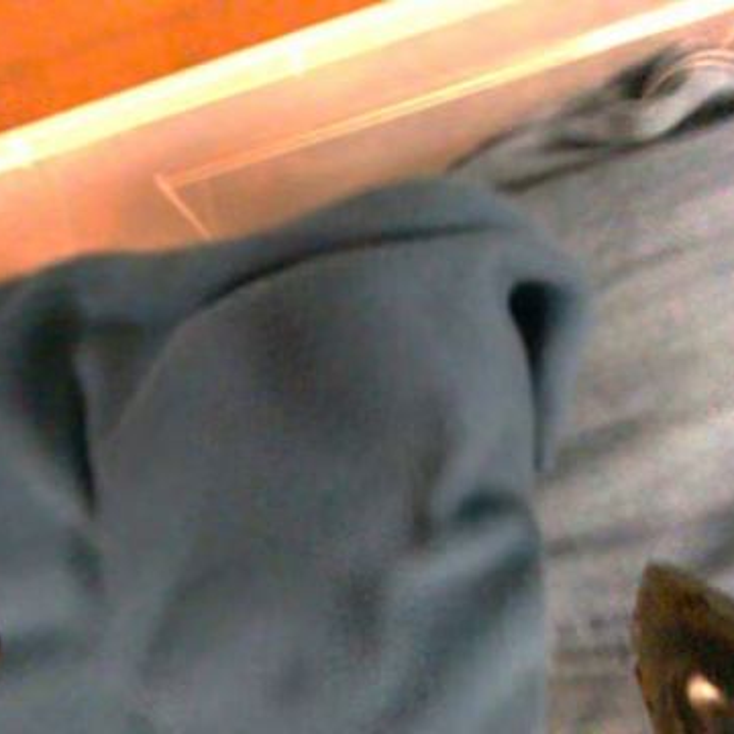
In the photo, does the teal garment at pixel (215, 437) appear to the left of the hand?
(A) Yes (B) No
(A)
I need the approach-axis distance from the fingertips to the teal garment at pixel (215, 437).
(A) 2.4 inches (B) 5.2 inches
(A)
